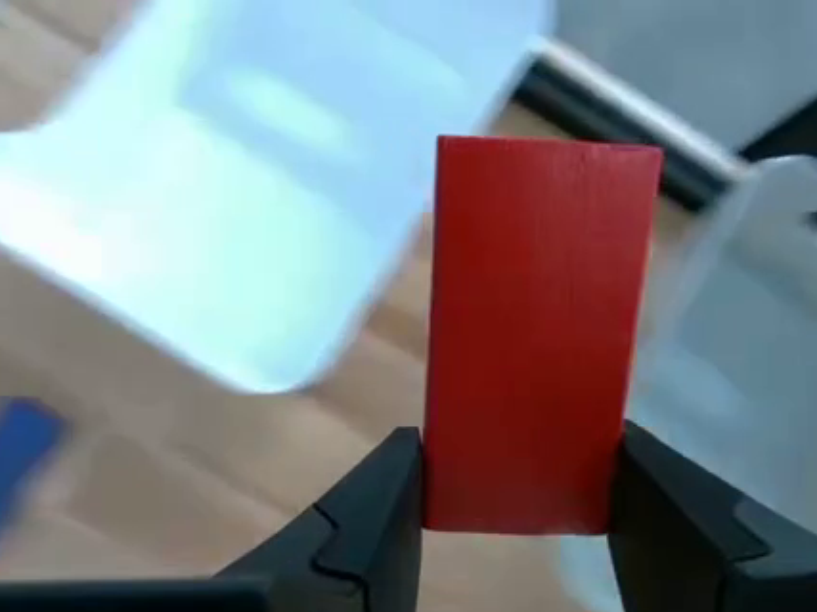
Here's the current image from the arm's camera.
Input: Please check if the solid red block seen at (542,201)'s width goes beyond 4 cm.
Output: No.
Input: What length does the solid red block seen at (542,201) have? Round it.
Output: 6 cm.
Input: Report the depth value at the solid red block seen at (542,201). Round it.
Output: 9 cm.
